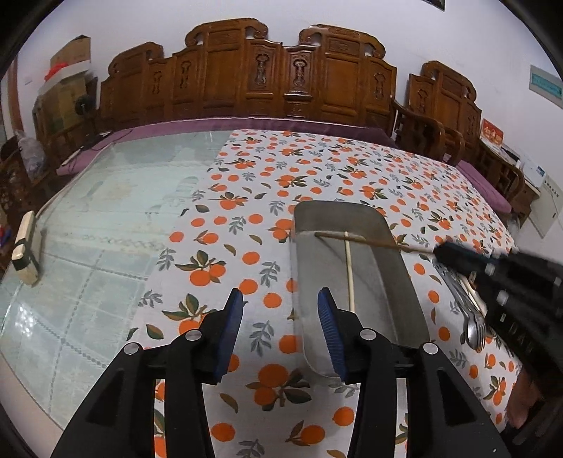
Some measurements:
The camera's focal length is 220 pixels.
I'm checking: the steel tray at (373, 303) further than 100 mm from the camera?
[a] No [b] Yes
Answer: b
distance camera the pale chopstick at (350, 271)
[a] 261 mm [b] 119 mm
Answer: a
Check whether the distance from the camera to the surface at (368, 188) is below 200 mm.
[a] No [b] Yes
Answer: a
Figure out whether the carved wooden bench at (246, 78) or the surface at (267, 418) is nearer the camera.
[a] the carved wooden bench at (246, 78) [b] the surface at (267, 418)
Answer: b
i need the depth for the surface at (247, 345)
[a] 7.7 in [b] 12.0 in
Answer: a
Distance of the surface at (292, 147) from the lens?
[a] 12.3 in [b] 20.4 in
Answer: b
